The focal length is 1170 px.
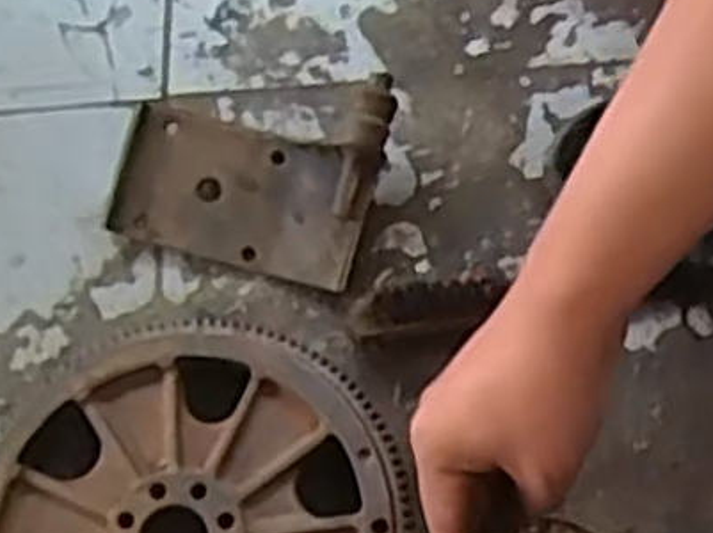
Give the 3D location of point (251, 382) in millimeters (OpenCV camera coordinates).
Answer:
(-72, 81, 816)

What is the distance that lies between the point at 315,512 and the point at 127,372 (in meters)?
0.168

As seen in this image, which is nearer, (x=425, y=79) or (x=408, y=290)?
(x=408, y=290)

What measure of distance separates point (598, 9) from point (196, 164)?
331 mm

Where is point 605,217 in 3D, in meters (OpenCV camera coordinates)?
(0.097, -0.019, 0.452)

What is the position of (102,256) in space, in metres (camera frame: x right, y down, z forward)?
(-0.189, -0.006, 0.907)

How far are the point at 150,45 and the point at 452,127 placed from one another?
0.254 metres

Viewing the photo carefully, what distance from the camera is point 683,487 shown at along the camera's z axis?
789mm

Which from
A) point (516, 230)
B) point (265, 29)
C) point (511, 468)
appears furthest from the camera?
point (265, 29)

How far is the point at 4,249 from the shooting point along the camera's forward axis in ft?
3.042

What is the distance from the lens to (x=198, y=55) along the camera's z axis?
0.961 meters

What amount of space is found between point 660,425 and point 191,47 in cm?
47.3

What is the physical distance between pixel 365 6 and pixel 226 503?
413 mm

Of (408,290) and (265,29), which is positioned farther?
(265,29)

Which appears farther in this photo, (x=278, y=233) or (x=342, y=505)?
(x=278, y=233)

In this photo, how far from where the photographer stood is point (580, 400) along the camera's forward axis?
0.476 meters

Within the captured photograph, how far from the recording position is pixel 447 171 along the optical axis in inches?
35.33

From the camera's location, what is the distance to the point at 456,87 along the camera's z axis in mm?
922

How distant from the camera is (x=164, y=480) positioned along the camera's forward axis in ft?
2.650

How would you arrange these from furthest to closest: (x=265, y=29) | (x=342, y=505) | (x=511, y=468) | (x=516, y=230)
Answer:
(x=265, y=29) → (x=516, y=230) → (x=342, y=505) → (x=511, y=468)

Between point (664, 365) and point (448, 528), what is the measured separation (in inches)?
14.15

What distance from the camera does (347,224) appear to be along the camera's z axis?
85.9 cm

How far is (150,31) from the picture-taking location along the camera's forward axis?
0.976 meters
